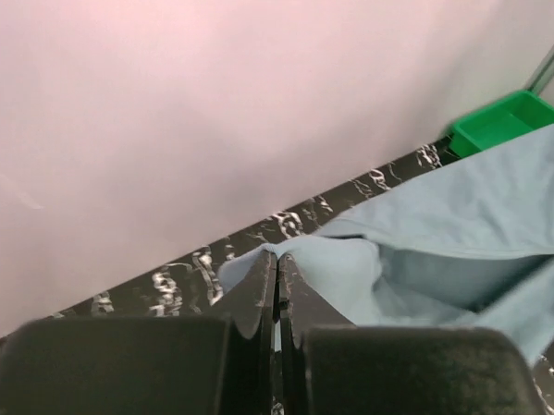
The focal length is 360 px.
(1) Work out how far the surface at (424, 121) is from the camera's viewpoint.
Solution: roughly 696 millimeters
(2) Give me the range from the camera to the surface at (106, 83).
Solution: roughly 329 millimeters
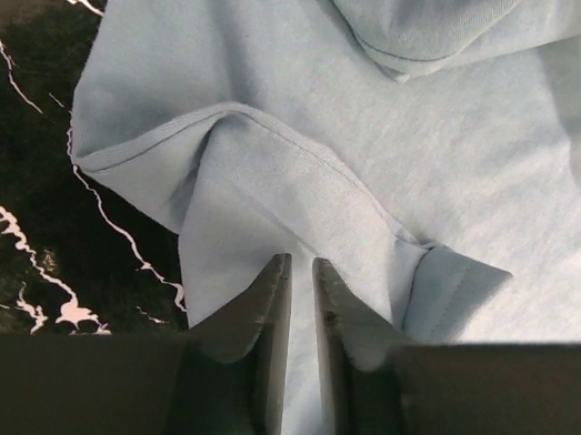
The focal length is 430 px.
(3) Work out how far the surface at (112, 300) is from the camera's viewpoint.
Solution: roughly 160 millimeters
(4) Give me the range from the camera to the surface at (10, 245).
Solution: roughly 143 millimeters
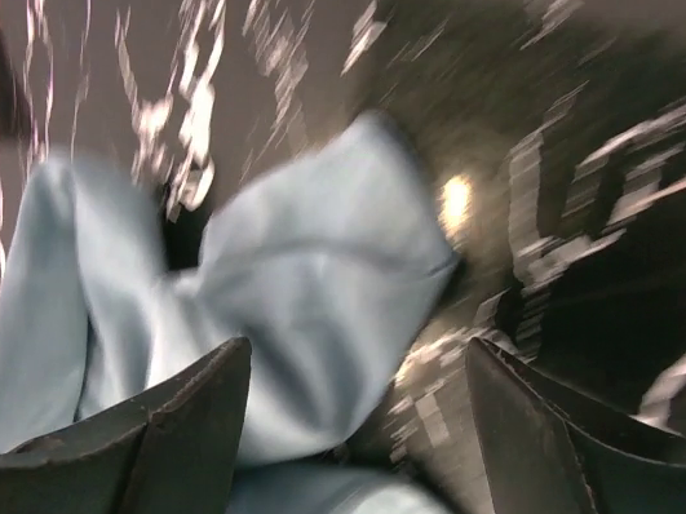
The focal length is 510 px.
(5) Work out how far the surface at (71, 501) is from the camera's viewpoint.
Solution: roughly 58 millimeters
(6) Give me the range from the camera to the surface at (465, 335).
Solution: roughly 158 millimeters
